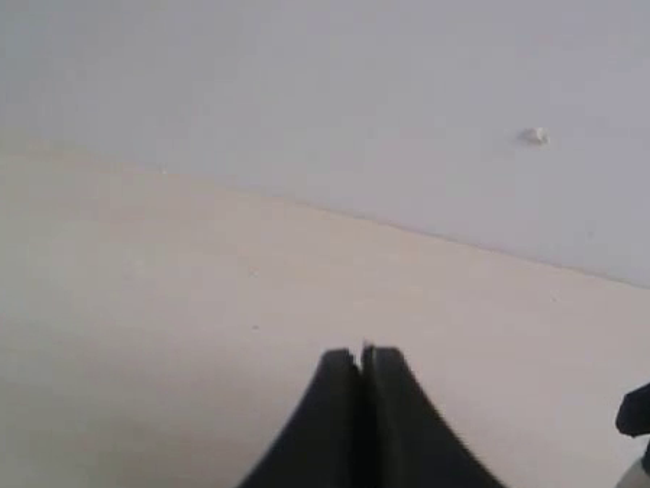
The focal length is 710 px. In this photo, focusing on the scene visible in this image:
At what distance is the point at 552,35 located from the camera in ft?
1.955

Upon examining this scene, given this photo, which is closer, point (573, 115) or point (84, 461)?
point (84, 461)

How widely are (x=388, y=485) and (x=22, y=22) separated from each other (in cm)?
66.9

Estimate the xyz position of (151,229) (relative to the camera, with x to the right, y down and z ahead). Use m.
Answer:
(-0.143, -0.012, 0.595)

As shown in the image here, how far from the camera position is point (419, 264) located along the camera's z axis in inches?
25.38

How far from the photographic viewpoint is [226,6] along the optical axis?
614 millimetres

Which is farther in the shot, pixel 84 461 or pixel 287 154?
pixel 287 154

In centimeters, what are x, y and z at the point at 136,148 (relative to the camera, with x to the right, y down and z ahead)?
(-18.2, -9.3, 69.5)

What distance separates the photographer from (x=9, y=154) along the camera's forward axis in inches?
26.18

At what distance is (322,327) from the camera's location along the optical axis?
52.0 cm

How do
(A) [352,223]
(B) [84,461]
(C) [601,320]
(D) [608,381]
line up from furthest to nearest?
(A) [352,223] > (C) [601,320] > (D) [608,381] > (B) [84,461]

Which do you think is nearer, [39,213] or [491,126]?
[39,213]

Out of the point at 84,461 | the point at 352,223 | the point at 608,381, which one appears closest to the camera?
the point at 84,461

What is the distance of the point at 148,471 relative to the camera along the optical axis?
37.3 cm

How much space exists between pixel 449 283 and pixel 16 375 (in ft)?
1.167

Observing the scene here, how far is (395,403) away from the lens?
96 millimetres

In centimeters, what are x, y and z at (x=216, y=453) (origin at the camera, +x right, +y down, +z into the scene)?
(-5.8, 11.2, 39.3)

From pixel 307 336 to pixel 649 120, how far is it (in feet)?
1.204

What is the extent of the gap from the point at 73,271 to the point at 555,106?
0.424m

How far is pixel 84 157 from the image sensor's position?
69.2cm

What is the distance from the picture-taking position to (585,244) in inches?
27.22

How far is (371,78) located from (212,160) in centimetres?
17.5

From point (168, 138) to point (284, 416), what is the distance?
13.80 inches
